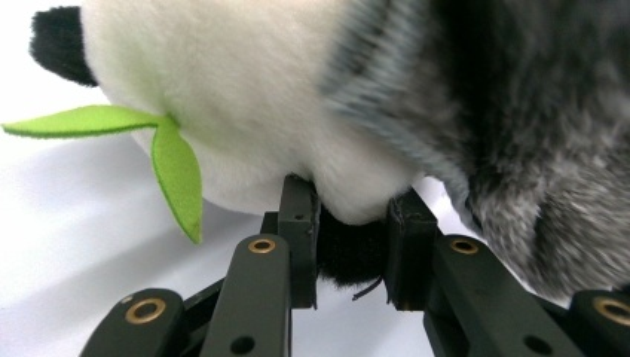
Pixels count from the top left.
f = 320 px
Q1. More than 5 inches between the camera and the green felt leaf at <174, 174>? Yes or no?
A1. No.

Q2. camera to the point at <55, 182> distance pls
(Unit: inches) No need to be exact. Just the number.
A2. 6

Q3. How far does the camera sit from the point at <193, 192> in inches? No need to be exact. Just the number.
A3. 4

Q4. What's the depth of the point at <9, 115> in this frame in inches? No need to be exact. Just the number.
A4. 6

